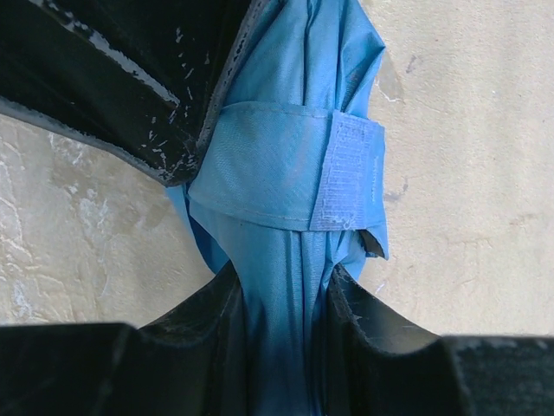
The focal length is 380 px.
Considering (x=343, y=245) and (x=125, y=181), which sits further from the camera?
(x=125, y=181)

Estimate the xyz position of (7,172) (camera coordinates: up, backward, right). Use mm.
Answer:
(14, -149, -104)

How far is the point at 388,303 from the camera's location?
221 millimetres

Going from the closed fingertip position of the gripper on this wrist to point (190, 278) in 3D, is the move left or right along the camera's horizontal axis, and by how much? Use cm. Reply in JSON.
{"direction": "left", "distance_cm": 4.5}

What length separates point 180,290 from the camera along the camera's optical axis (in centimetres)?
17.9

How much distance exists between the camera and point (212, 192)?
105mm

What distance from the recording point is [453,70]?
20.6 centimetres

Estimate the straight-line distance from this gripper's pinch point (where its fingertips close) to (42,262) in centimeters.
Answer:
10.2

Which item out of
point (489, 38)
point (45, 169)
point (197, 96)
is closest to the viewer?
point (197, 96)

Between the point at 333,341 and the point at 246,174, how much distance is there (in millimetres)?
49

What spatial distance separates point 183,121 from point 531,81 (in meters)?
0.231

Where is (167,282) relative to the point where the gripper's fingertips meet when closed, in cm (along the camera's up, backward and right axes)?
(-0.7, -2.9, -5.5)

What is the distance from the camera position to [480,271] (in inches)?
9.52

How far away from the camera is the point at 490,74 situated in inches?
8.47

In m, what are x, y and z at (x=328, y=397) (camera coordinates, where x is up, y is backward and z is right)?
(-0.052, -0.102, 0.014)

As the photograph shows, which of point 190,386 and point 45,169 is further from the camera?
point 45,169

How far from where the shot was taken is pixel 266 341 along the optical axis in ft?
0.340

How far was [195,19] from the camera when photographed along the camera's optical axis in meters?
0.075

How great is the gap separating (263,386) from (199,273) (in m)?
0.083

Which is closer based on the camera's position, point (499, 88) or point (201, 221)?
point (201, 221)

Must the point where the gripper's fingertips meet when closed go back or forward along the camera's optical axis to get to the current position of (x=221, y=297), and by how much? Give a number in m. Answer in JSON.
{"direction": "back", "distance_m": 0.043}

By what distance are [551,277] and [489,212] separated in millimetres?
89

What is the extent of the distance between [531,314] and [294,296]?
25.4cm

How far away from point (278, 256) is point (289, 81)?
4.4 cm

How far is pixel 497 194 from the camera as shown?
0.768 feet

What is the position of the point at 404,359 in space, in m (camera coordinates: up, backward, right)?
(-0.021, -0.052, 0.018)

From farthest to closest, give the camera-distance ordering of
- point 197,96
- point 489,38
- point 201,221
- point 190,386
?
1. point 489,38
2. point 201,221
3. point 197,96
4. point 190,386
